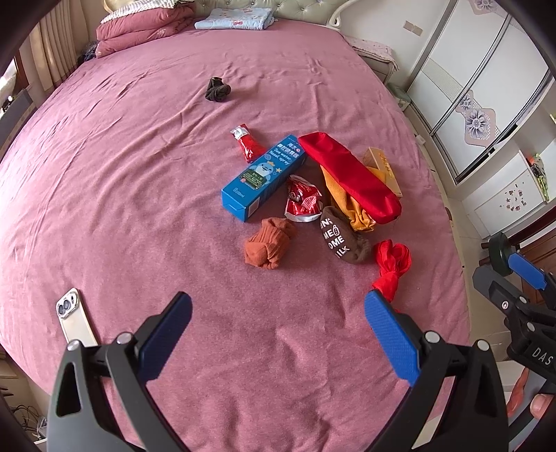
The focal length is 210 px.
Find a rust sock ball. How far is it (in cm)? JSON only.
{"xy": [269, 243], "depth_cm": 25.9}
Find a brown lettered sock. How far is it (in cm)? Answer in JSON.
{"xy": [342, 240], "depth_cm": 29.9}
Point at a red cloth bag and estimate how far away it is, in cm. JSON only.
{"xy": [349, 177], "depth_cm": 28.5}
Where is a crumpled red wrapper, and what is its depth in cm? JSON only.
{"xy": [302, 203], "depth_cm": 31.9}
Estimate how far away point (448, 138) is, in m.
1.137
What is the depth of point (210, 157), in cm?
35.9
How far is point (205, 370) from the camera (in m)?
0.224
